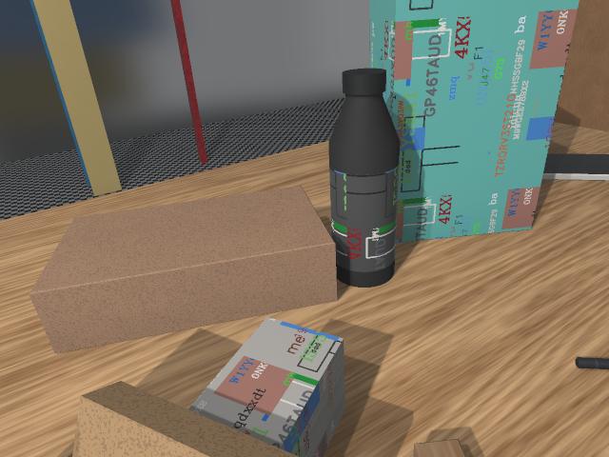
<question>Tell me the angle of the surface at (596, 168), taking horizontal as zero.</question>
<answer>0°.</answer>
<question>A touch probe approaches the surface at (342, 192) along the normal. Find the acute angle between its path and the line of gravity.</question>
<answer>90°.</answer>
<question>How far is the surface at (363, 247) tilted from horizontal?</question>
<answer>90°.</answer>
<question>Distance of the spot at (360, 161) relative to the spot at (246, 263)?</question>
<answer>0.106 meters.</answer>
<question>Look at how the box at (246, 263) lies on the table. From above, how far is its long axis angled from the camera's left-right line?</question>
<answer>13°.</answer>
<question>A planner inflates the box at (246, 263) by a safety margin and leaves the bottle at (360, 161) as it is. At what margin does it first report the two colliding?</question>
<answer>0.008 meters.</answer>
